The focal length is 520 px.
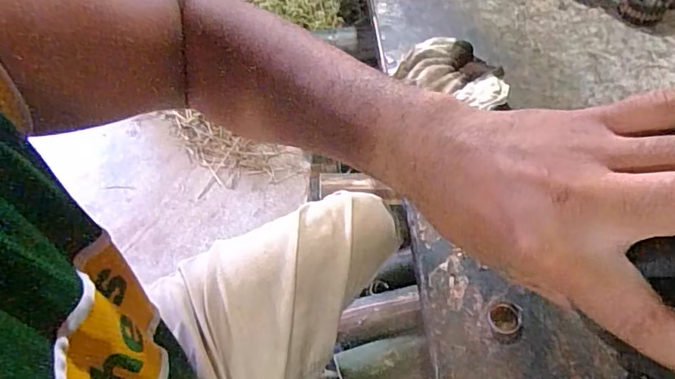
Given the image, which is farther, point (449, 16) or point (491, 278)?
point (449, 16)

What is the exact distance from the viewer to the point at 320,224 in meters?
0.650

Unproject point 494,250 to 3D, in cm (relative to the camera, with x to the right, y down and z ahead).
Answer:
(6.8, 2.6, 22.4)

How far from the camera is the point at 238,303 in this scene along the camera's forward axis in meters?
0.586

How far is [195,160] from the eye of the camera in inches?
52.59

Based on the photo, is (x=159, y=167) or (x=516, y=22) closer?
(x=516, y=22)

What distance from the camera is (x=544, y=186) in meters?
0.212

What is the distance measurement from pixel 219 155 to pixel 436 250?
889mm

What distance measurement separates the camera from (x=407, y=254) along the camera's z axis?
0.969 meters

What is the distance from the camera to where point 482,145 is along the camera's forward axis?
9.56 inches

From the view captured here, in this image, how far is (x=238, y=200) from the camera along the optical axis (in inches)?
49.78

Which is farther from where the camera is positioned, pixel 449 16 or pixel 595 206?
pixel 449 16

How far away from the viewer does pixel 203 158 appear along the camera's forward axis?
1338 millimetres

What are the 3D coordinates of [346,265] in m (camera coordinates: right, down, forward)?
(0.012, 0.093, 0.636)

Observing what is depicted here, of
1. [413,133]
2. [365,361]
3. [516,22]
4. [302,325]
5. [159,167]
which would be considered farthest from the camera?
[159,167]

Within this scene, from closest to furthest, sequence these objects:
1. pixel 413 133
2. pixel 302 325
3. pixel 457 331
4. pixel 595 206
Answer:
pixel 595 206, pixel 413 133, pixel 457 331, pixel 302 325

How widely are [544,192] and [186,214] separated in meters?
1.133

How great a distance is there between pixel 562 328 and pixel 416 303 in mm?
422

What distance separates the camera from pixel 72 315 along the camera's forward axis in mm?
270

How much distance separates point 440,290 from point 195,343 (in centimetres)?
26.4

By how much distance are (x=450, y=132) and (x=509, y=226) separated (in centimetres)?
6.1

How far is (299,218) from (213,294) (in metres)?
0.145

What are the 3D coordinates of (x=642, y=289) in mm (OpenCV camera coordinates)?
(114, 38, 194)
